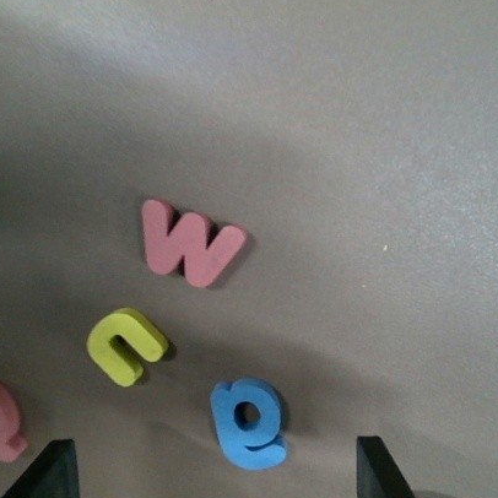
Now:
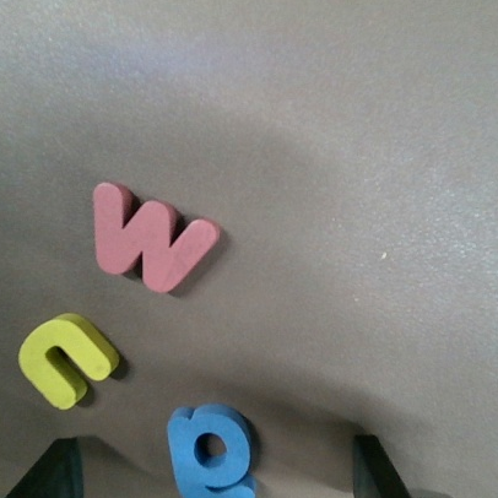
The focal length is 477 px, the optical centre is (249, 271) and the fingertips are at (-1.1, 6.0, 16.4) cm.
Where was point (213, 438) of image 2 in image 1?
[249, 406]
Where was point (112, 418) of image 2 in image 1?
[165, 392]
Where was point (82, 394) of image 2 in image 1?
[140, 373]
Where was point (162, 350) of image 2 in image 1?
[203, 334]
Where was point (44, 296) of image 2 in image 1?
[105, 294]
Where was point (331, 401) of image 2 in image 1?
[347, 372]
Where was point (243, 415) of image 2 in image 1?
[273, 386]
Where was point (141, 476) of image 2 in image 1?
[191, 439]
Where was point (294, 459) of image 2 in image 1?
[317, 422]
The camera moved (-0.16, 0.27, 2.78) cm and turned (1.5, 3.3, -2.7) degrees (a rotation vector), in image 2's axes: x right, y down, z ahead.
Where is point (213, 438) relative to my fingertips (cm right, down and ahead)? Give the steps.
Same point in image 1: (249, 406)
Lens distortion: small
Corrected for the turn = (249, 406) rotated by (-1.5, -3.3, 2.7) degrees = (215, 419)
Shift in y = 419 - 438 = -19 px
Pixels from centre = 419 - 271 = 148 px
Depth = (focal length * move down - pixels from centre * move ahead) / shift = (477 * 0.27 - 148 * 2.78) / (-19) = (128.79 - 411.44) / (-19) = -282.65 / (-19) = 14.9 cm
Right of the camera = (x - centre x) * depth / focal length = (213 - 249) * 14.9 / 477 = -1.1 cm
Down from the camera = (y - centre y) * depth / focal length = (438 - 271) * 14.9 / 477 = 5.2 cm
Offset = (right, down, depth) - fingertips = (-1.1, 5.2, 14.9) - (-1.1, 6.0, 16.4) = (0.0, -0.8, -1.5) cm
Would the fingertips close on that exact spot? yes
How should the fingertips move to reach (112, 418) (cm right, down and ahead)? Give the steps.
Same point in image 1: (165, 392)
Lens distortion: small
Corrected for the turn = (165, 392) rotated by (-1.5, -3.3, 2.7) degrees = (130, 402)
Shift in x = 130 - 112 = 18 px
Pixels from centre = 130 - 249 = -119 px
Depth = (focal length * move right - pixels from centre * move ahead) / shift = (477 * (-0.16) - (-119) * 2.78) / 18 = (-76.32 - (-330.82)) / 18 = 254.5 / 18 = 14.1 cm
Right of the camera = (x - centre x) * depth / focal length = (112 - 249) * 14.1 / 477 = -4.0 cm
Down from the camera = (y - centre y) * depth / focal length = (418 - 271) * 14.1 / 477 = 4.3 cm
Offset = (right, down, depth) - fingertips = (-4.0, 4.3, 14.1) - (-1.1, 6.0, 16.4) = (-2.9, -1.7, -2.3) cm
Would the fingertips close on that exact spot? no
